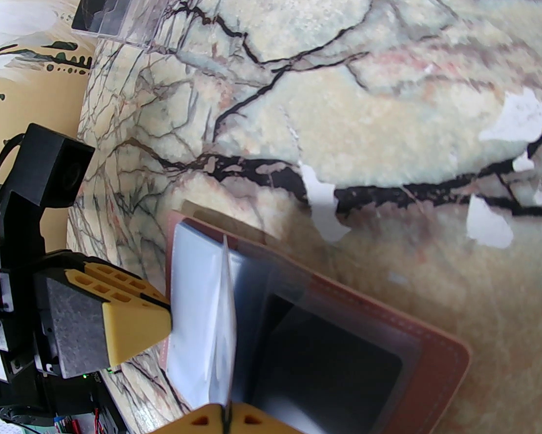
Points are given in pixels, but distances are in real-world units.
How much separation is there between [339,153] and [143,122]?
0.586 ft

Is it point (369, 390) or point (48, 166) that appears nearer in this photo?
point (369, 390)

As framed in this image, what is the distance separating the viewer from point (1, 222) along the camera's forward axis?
0.140 meters

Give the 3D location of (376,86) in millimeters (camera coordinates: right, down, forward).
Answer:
(35, -42, 96)

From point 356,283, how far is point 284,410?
0.172 ft

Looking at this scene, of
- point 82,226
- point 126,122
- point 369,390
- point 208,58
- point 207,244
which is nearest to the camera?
point 369,390

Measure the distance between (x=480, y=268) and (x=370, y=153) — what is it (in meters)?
0.049

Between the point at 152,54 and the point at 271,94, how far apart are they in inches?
6.28

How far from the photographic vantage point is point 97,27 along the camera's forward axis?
0.226m

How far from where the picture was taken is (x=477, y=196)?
0.073m

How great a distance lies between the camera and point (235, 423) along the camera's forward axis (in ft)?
0.228

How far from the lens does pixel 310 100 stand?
0.116m

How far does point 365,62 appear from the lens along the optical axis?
0.098 meters

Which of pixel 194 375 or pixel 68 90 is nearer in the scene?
pixel 194 375

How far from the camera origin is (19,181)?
141 mm

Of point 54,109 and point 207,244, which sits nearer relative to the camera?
point 207,244

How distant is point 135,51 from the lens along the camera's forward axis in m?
0.264

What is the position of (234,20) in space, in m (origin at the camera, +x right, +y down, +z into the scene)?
(-0.016, -0.106, 0.152)

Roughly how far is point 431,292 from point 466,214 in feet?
0.077

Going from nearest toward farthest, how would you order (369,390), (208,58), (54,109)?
(369,390) → (208,58) → (54,109)

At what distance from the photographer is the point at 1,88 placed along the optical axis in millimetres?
386

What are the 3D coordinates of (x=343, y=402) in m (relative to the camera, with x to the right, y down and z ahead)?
(0.024, 0.055, 0.085)

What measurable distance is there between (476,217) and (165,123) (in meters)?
0.188
